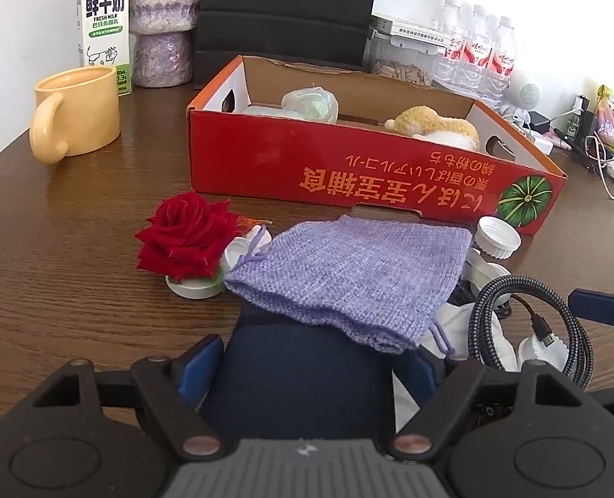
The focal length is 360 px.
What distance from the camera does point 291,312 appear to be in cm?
14.1

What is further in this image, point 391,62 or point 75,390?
point 391,62

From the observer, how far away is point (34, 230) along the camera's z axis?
219 mm

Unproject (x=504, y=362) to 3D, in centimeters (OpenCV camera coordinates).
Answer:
(10.7, 6.1, 16.7)

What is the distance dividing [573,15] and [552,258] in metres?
0.665

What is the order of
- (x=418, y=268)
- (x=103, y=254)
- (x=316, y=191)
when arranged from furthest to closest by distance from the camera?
(x=316, y=191) > (x=103, y=254) > (x=418, y=268)

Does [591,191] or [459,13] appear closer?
[591,191]

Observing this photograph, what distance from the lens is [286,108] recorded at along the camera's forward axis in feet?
1.162

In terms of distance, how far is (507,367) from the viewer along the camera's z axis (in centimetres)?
16.4

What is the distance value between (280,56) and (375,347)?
49.4cm

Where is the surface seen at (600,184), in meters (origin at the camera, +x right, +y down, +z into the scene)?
(0.565, -0.126, 0.516)

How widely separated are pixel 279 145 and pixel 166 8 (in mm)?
373

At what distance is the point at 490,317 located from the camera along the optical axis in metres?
0.176

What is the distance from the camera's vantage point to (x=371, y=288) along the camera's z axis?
0.144 m

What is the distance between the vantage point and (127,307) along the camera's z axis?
18.5 centimetres

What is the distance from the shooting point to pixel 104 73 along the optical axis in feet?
1.067

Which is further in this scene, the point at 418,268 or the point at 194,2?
the point at 194,2

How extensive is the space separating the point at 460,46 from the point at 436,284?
1.922ft

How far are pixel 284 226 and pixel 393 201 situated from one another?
0.092 metres

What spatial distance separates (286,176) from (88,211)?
16.0 cm

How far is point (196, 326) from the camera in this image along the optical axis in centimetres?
18.4

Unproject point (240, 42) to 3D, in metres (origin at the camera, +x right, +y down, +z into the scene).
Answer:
(-0.099, -0.311, 0.472)

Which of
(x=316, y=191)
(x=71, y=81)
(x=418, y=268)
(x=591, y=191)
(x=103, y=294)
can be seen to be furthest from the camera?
(x=591, y=191)
